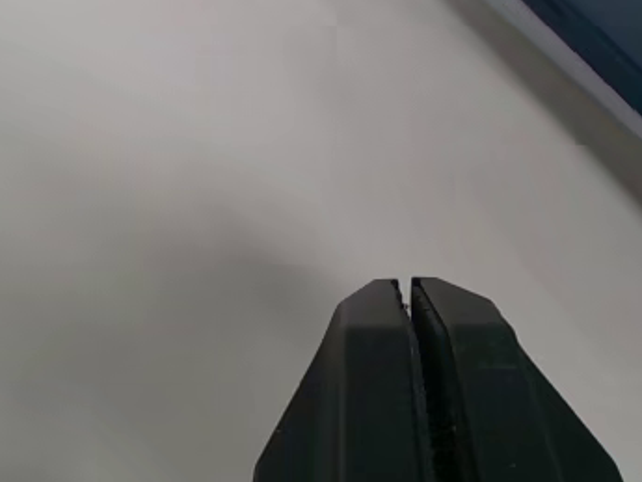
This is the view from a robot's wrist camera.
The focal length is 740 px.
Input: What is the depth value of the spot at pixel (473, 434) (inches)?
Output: Somewhere near 2.5in.
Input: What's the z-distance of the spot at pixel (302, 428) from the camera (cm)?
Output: Approximately 6.7cm.
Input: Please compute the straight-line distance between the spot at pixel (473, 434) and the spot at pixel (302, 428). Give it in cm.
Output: Roughly 1.5cm.
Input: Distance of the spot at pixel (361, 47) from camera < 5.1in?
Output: No.
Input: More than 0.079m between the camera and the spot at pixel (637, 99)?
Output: Yes.
